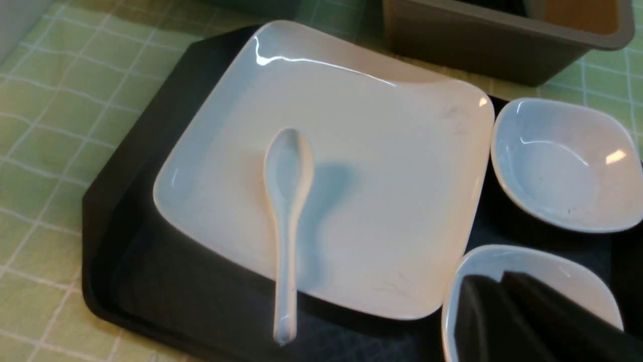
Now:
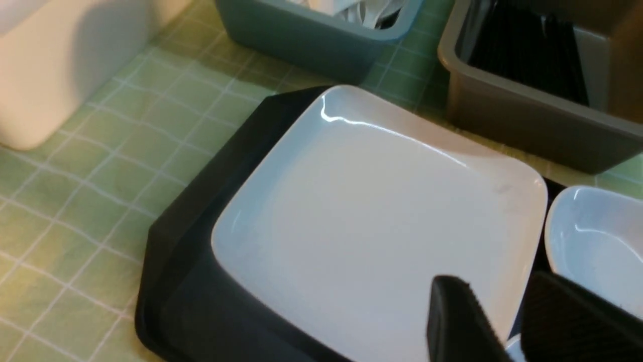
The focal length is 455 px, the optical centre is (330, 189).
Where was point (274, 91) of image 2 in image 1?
[200, 37]
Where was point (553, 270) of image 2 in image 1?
[503, 187]
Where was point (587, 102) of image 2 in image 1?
[525, 12]
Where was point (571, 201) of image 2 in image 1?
[515, 115]
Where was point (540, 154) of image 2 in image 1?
[482, 72]
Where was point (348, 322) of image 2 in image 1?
[306, 263]
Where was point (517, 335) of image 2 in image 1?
[471, 250]
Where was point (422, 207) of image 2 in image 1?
[369, 140]
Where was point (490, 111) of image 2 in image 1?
[427, 32]
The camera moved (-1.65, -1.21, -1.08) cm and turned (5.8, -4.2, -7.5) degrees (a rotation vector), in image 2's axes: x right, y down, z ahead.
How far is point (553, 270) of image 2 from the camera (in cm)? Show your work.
Same point in image 1: (503, 187)
Lens distortion: small
With the camera's turn undone = (503, 187) rotated by (-5.8, 4.2, 7.5) degrees = (539, 260)
Disparity in x = 539 − 553 = -14 px
Pixels from centre = 539 − 330 = 209 px
Depth = (focal length × move right − pixels from centre × move ahead) ÷ disparity = (455 × (-1.65) − 209 × (-1.08)) ÷ (-14) = (-750.75 − (-225.72)) ÷ (-14) = -525.03 ÷ (-14) = 37.5 cm
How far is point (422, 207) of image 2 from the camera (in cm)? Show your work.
Same point in image 1: (369, 140)
Lens distortion: small
With the camera's turn undone = (369, 140) rotated by (-5.8, 4.2, 7.5) degrees = (406, 194)
Disparity in x = 406 − 422 = -16 px
Pixels from centre = 406 − 330 = 76 px
Depth = (focal length × move right − pixels from centre × move ahead) ÷ disparity = (455 × (-1.65) − 76 × (-1.08)) ÷ (-16) = (-750.75 − (-82.08)) ÷ (-16) = -668.67 ÷ (-16) = 41.8 cm
